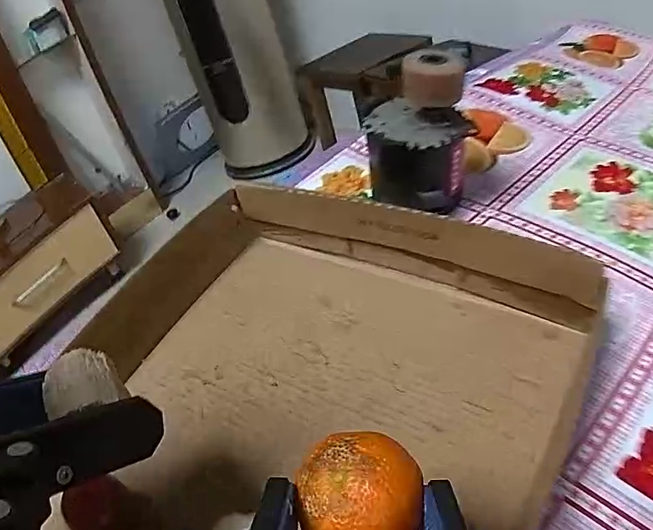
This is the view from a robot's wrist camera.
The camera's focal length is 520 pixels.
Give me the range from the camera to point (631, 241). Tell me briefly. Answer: Maybe 25.0 centimetres.
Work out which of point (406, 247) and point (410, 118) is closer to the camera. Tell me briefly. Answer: Point (406, 247) is nearer the lens.
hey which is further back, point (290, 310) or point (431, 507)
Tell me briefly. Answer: Point (290, 310) is the farther one.
